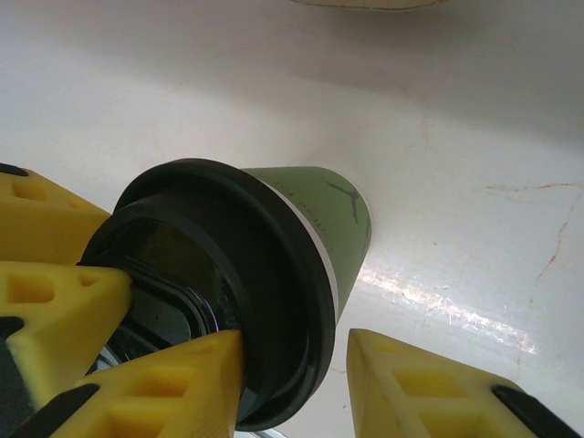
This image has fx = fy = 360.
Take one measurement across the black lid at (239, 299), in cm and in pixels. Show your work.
Actual size ≈ 7.5 cm
Edges: (106, 220), (332, 354)
Size in pixels = sqrt((332 - 106)^2 + (354 - 220)^2) = 263 px
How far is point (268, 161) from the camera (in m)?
0.218
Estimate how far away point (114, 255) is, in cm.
10.7
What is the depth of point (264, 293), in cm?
9.0
